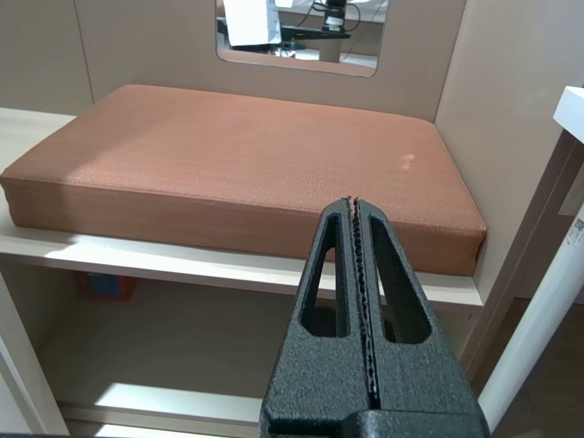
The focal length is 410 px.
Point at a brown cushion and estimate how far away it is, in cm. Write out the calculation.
Location: (181, 167)
Edge pixels: (31, 149), (471, 199)
Size in pixels = √((471 - 31)² + (199 - 149)²) = 443 px
True size ≈ 64.8 cm
Distance = focal length × true size / size in pixels = 410 × 64.8 / 443 = 60.0 cm
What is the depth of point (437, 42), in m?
0.815
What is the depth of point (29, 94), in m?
0.891
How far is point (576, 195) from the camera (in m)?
0.451
